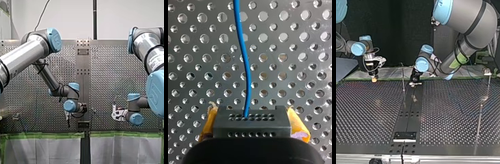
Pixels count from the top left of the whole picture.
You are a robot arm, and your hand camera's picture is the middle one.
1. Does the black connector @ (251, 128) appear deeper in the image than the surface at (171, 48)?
No.
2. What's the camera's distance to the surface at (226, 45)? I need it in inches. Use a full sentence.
From the lens, the surface at (226, 45) is about 8.4 in away.
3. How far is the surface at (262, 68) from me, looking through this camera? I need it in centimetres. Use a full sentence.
Measured from the camera, the surface at (262, 68) is 21.8 cm away.
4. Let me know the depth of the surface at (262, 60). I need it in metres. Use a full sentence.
Looking through the camera, the surface at (262, 60) is about 0.217 m away.
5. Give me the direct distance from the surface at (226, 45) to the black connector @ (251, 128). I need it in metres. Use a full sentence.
From the surface at (226, 45) to the black connector @ (251, 128) it is 0.127 m.
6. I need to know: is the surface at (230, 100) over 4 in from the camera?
Yes.
